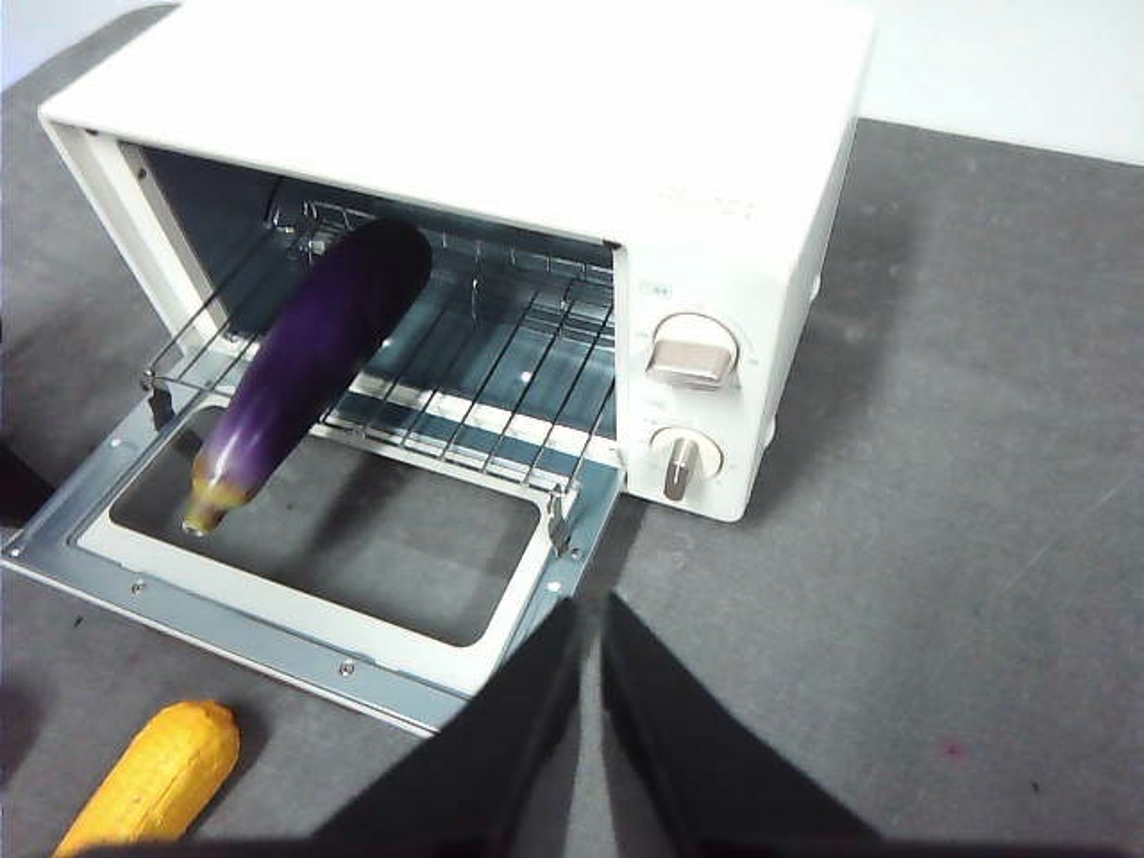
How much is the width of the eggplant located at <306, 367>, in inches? roughly 1.9 in
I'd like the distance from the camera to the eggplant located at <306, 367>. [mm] About 422 mm from the camera.
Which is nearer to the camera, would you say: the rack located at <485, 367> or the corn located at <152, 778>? The corn is closest.
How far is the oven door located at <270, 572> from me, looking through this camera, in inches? Its depth is about 17.8 in.
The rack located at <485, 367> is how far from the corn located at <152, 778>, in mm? approx 286 mm
